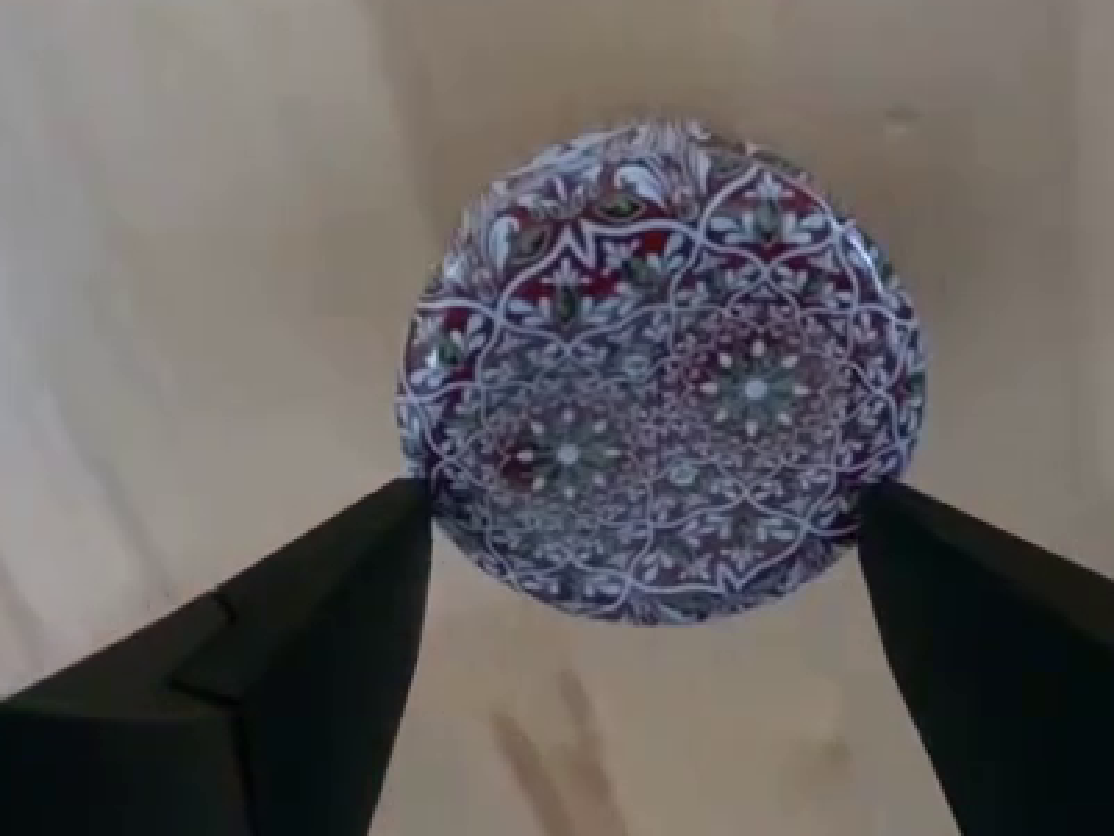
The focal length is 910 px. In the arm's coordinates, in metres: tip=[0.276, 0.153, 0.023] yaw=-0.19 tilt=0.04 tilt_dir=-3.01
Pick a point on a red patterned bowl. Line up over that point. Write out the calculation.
Red patterned bowl: pixel (659, 373)
Spot straight below the gripper: (661, 519)
Gap right in the image ≈ -0.002 m
Gap up in the image ≈ 0.020 m
Image right, in the arm's axes = (cos(yaw), sin(yaw)) = (cos(-0.19), sin(-0.19)) = (0.982, -0.189)
Image up, in the arm's axes = (-sin(yaw), cos(yaw)) = (0.189, 0.982)
Move = gap right * image right + gap up * image up = -0.002 * (0.982, -0.189) + 0.020 * (0.189, 0.982) = (0.002, 0.020) m
Target = tip + move = (0.276, 0.153) + (0.002, 0.020) = (0.278, 0.173) m
Distance to move = sqrt(0.002^2 + 0.020^2) = 0.02010 m
Lined up to begin with (within 0.02 m)? 0.02010 >= 0.02, so no
